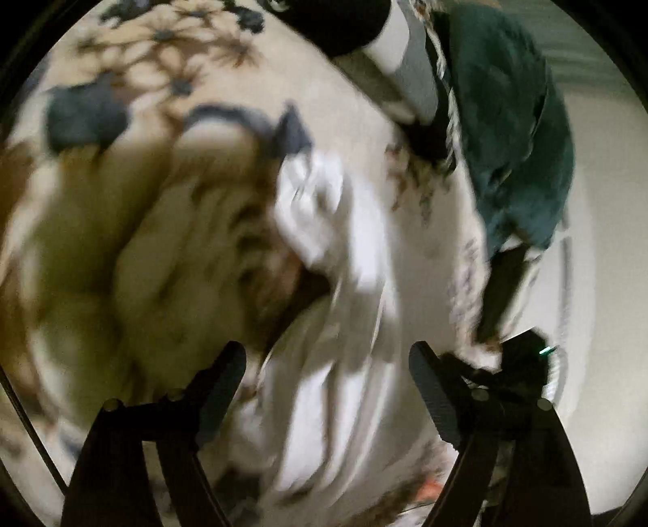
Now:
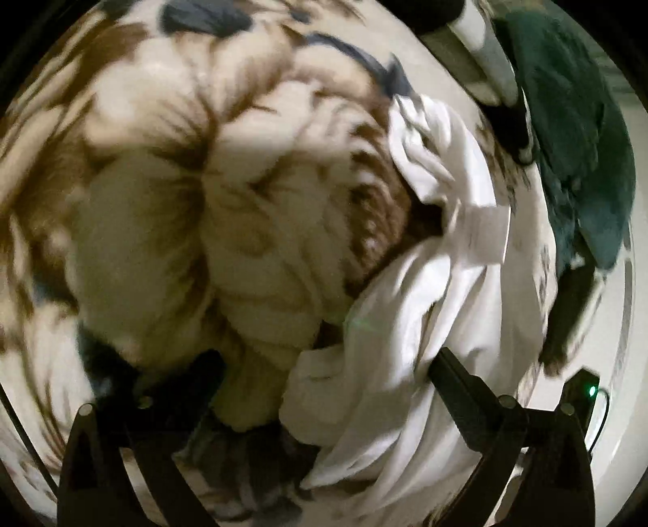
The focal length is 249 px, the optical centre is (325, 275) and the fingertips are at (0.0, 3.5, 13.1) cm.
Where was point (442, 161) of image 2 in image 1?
[329, 224]
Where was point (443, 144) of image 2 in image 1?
[330, 208]
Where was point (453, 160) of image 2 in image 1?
[340, 223]
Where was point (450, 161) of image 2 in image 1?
[338, 224]
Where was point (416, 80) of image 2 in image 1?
[313, 123]
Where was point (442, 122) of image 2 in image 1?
[331, 185]
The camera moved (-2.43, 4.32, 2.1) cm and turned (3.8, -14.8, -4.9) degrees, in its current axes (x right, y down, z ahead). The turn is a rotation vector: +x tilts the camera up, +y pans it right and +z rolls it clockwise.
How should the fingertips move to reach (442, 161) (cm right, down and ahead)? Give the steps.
Match in image 1: (329, 224)
Lens distortion: too large to triangulate
Estimated depth ≈ 11.6 cm
Right of the camera ≈ 6.4 cm
Down from the camera ≈ -6.3 cm
From the fingertips = (right, down, depth) - fingertips = (6.4, -6.3, 11.6) - (0.0, 3.5, 13.1) = (6.4, -9.8, -1.5) cm
Is that point where the fingertips would close? no
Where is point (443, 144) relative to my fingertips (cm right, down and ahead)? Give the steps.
Match in image 1: (330, 208)
Lens distortion: too large to triangulate
Estimated depth ≈ 11.4 cm
Right of the camera ≈ 6.6 cm
Down from the camera ≈ -7.3 cm
From the fingertips = (right, down, depth) - fingertips = (6.6, -7.3, 11.4) - (0.0, 3.5, 13.1) = (6.6, -10.8, -1.7) cm
Is that point where the fingertips would close? no
